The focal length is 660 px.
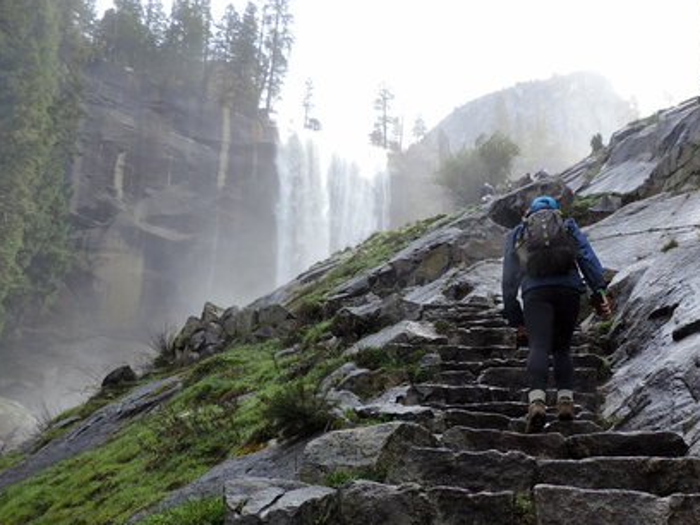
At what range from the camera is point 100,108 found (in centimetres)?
5034

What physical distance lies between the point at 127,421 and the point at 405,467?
7101 millimetres

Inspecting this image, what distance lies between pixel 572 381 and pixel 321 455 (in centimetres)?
259

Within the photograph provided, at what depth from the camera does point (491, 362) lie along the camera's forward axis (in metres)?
7.84

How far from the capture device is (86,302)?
4486 cm

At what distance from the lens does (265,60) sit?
63.9 meters

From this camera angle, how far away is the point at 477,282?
1248 centimetres

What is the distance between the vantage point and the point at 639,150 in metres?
20.9

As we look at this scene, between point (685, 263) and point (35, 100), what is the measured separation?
3620cm

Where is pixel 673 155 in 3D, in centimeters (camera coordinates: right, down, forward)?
(826, -270, 1633)

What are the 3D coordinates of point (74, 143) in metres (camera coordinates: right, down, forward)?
(-16.63, -7.11, 42.75)

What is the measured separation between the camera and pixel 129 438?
8.95 m

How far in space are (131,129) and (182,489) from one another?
160 ft

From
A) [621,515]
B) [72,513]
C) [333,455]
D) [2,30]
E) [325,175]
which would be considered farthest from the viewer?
[325,175]

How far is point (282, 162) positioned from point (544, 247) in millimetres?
52161

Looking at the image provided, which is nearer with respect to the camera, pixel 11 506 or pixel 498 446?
pixel 498 446

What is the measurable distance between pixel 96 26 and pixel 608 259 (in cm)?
5471

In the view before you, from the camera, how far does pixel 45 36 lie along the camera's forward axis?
129 feet

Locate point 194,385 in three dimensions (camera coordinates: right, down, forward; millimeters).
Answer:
(-2417, 1973, 10553)

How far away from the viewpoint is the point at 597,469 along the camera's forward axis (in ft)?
14.0

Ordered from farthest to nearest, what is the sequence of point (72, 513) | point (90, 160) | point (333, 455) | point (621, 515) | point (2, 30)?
point (90, 160) → point (2, 30) → point (72, 513) → point (333, 455) → point (621, 515)

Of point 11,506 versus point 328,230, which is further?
point 328,230
